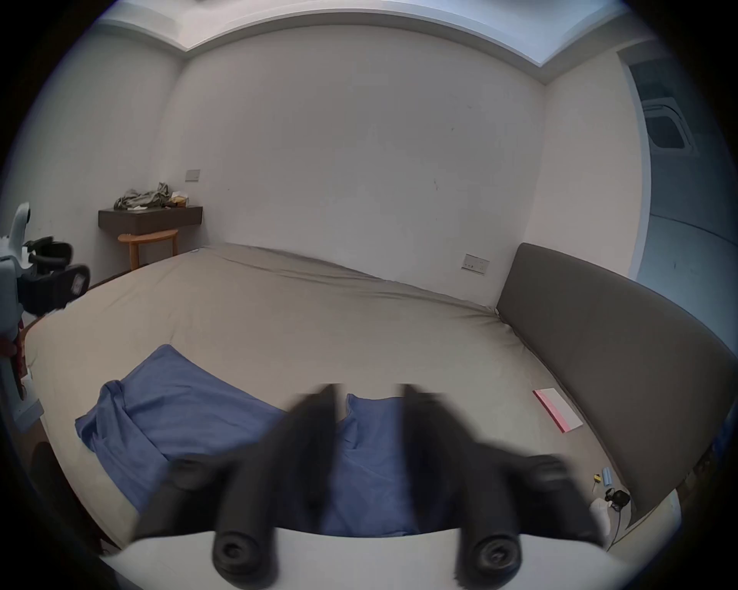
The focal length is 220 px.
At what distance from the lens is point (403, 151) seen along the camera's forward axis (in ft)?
3.565

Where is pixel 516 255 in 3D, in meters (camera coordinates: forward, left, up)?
(1.194, -0.952, 0.261)

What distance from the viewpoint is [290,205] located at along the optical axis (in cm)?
124.0

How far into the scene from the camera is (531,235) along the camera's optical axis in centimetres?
109.7

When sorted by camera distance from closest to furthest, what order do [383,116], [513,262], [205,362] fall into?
[205,362] → [383,116] → [513,262]

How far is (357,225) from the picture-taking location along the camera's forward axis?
4.141 ft

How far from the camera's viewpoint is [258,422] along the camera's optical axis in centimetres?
33.3

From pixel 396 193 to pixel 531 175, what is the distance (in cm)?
94.7

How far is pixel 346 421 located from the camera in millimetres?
388

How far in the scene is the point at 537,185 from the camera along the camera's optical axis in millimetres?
1036

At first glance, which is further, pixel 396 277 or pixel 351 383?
pixel 396 277

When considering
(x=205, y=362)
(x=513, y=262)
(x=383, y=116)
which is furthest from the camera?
(x=513, y=262)

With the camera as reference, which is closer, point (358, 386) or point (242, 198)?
point (358, 386)

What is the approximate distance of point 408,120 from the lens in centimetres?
101.1

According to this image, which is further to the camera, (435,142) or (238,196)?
(238,196)

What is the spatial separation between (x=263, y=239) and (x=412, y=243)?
0.979 metres

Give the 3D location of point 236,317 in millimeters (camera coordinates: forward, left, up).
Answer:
(613, 422, -72)

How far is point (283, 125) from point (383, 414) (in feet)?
5.245

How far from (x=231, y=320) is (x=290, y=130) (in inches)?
48.23

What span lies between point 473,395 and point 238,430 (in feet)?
1.947

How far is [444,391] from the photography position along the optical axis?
21.25 inches

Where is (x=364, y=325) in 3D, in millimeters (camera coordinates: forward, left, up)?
(780, 17, -109)

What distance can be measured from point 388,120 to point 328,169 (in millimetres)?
474
